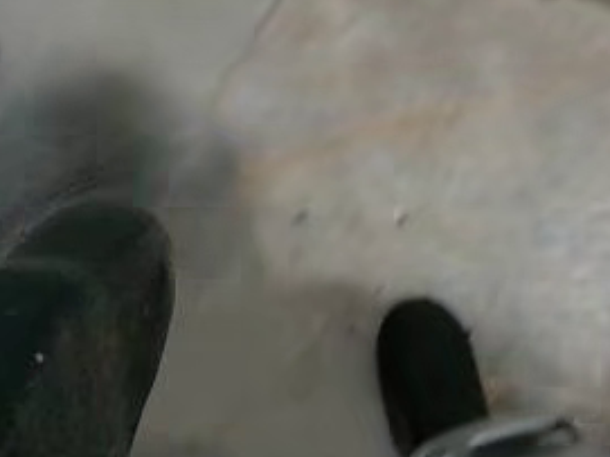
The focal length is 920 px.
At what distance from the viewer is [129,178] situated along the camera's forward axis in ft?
2.31

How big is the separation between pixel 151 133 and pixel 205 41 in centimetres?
8.2

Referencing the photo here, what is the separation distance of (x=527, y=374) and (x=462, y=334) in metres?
0.06

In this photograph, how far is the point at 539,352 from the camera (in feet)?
2.16

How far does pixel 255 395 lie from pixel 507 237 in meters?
0.22

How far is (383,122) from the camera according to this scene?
68.3 centimetres

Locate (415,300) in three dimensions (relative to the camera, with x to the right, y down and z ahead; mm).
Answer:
(81, 52, 671)

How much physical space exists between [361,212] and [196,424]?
19.4cm

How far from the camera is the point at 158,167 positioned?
701 millimetres

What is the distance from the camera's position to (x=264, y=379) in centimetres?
68.0

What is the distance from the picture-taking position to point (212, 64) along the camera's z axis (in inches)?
27.64

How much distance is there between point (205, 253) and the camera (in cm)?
69.2

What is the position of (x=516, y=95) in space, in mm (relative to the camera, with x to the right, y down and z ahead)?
(159, -100, 672)

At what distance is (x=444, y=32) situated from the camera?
0.68 meters

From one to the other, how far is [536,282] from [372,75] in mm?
197

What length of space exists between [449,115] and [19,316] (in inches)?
24.62

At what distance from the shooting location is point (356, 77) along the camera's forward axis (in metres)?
0.69

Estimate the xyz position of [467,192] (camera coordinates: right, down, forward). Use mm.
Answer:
(121, -27, 673)
